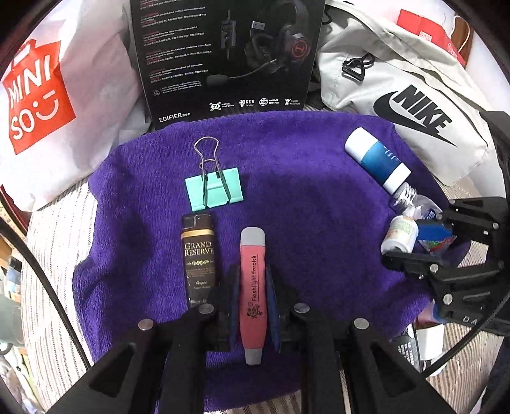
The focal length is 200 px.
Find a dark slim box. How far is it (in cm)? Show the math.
Location: (199, 258)
Edges: (183, 261), (215, 258)
Span in the image = sqrt((215 - 183)^2 + (261 - 258)^2) = 32 px
True span: about 2.1 cm
Distance from the camera = focal length * true span / span in the image = 200 * 2.1 / 32 = 13.1 cm
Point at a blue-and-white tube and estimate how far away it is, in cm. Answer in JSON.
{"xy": [377, 159], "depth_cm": 16.0}
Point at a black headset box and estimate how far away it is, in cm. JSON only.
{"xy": [229, 53], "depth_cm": 15.3}
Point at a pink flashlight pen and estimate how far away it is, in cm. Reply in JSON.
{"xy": [253, 286], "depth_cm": 11.2}
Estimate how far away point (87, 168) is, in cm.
15.2
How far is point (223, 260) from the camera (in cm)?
13.1
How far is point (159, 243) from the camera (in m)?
0.134
